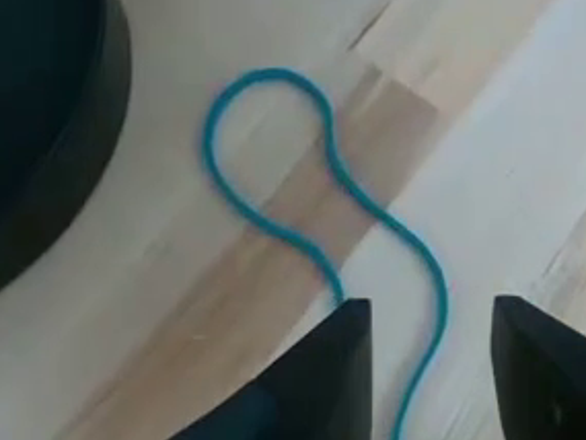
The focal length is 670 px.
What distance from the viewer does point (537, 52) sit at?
19.3cm

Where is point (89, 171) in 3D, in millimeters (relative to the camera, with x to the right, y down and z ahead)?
(-52, -13, 181)

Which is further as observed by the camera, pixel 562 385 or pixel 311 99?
pixel 311 99

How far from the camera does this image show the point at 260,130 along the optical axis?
0.189 metres

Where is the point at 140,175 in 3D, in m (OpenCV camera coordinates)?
(-0.040, -0.012, 0.186)

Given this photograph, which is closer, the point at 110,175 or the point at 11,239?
the point at 11,239

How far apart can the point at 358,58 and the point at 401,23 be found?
0.060 feet

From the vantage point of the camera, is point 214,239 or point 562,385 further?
point 214,239

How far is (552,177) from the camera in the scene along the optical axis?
7.02 inches

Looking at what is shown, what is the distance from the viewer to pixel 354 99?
190 millimetres

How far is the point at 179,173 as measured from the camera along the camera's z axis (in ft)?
0.608

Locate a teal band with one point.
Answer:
(299, 239)

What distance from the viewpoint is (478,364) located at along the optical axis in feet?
0.531

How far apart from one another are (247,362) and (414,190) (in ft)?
0.207

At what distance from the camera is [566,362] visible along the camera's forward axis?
7.6 cm

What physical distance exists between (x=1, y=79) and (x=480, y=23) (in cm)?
13.2

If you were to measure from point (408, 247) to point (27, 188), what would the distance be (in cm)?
9.3

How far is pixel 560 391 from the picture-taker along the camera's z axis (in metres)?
0.073
